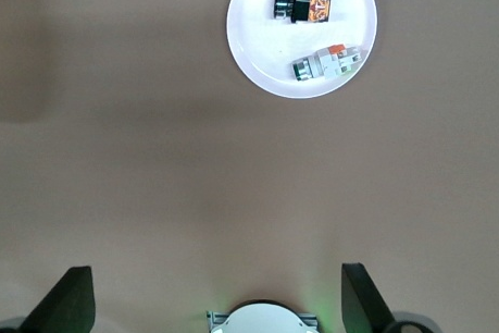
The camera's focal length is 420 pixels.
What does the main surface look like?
It is a plain, smooth, brownish-grey surface.
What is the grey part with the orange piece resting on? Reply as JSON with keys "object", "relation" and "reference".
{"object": "grey part with orange piece", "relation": "on", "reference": "white plate"}
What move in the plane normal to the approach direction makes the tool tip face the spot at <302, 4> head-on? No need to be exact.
Right by 8 cm, then up by 16 cm.
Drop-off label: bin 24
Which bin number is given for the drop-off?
Bin 24
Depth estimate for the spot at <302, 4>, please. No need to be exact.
Around 50 cm.
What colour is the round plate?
The round plate is white.
